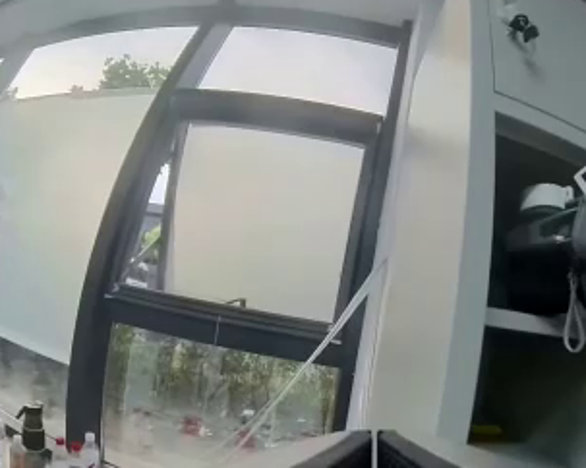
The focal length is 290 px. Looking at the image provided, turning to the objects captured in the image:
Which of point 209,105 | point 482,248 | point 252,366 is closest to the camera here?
point 482,248

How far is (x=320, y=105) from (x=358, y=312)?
2.721ft

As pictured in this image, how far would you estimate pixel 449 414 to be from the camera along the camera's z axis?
0.177 m

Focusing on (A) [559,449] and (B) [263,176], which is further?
(B) [263,176]

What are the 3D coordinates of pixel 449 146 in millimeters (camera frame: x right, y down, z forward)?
(182, -113, 317)

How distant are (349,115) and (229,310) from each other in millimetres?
855

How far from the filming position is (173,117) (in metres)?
1.232

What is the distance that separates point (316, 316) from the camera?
39.64 inches

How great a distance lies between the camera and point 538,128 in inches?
9.97

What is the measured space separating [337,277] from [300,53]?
1.093m

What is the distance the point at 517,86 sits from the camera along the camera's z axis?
0.274 metres

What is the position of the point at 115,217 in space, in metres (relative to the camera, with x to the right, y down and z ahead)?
(-0.642, -0.073, 1.037)

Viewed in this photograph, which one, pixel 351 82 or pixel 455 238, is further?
pixel 351 82

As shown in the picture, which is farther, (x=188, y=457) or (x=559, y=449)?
(x=188, y=457)

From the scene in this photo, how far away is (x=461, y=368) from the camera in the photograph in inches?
7.40

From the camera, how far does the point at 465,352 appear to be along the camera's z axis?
0.192 m

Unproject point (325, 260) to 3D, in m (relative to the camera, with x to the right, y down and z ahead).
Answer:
(0.117, 0.094, 1.058)

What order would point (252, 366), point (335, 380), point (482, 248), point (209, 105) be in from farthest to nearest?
point (209, 105)
point (252, 366)
point (335, 380)
point (482, 248)

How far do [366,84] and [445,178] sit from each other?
1121mm

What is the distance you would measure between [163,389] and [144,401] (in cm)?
10.6

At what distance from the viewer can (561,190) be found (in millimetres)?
264

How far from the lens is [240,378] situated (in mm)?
935

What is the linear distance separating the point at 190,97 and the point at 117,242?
2.120ft
